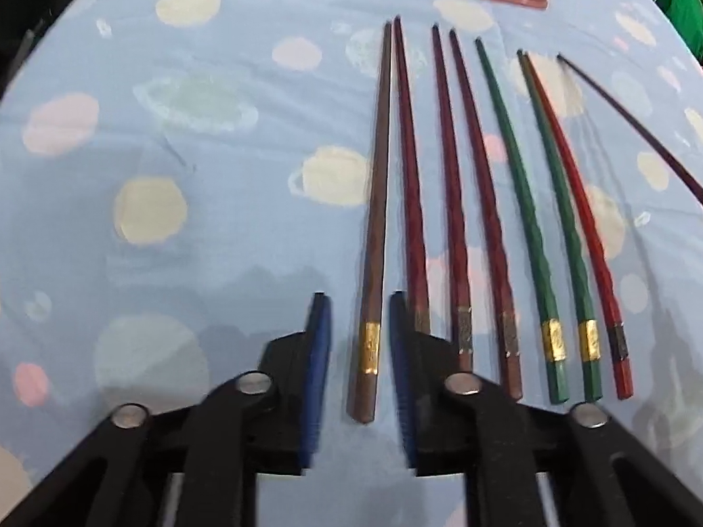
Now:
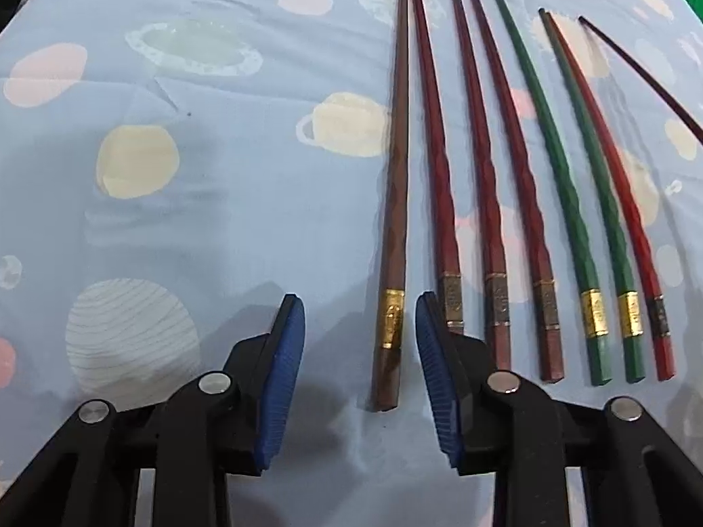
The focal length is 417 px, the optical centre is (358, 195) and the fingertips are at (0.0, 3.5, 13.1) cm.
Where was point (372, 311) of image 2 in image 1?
[353, 340]
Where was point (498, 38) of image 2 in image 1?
[475, 85]
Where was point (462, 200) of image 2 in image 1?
[434, 243]
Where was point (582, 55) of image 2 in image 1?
[556, 95]
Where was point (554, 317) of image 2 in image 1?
[514, 345]
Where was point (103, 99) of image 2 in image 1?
[116, 152]
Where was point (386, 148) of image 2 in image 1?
[367, 197]
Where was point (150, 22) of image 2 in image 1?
[155, 77]
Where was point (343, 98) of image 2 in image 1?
[331, 152]
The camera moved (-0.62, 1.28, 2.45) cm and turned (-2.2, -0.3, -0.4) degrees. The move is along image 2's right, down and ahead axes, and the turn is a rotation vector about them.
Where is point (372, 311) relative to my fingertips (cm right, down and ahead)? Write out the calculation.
Match in image 1: (353, 340)
Lens distortion: small
Corrected for the turn = (353, 340) rotated by (2.2, 0.3, 0.4) degrees = (354, 322)
Disparity in x = 354 - 372 = -18 px
Pixels from centre = 354 - 358 = -4 px
Depth = (focal length · move right - pixels from centre · move ahead) / disparity = (417 · (-0.62) - (-4) · 2.45) / (-18) = (-258.54 - (-9.8)) / (-18) = -248.74 / (-18) = 13.8 cm
Right of the camera = (x - centre x) · depth / focal length = (372 - 358) · 13.8 / 417 = 0.5 cm
Down from the camera = (y - centre y) · depth / focal length = (311 - 195) · 13.8 / 417 = 3.8 cm
From the fingertips = (right, down, depth) - fingertips = (0.5, 3.8, 13.8) - (0.0, 3.5, 13.1) = (0.5, 0.3, 0.7) cm
Would the fingertips close on that exact spot? maybe
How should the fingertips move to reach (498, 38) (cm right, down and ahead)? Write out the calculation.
Match in image 1: (475, 85)
Lens distortion: too large to triangulate
Estimated depth ≈ 22.2 cm
Right of the camera ≈ 8.2 cm
Down from the camera ≈ -9.1 cm
From the fingertips = (right, down, depth) - fingertips = (8.2, -9.1, 22.2) - (0.0, 3.5, 13.1) = (8.2, -12.6, 9.1) cm
Would the fingertips close on that exact spot? no
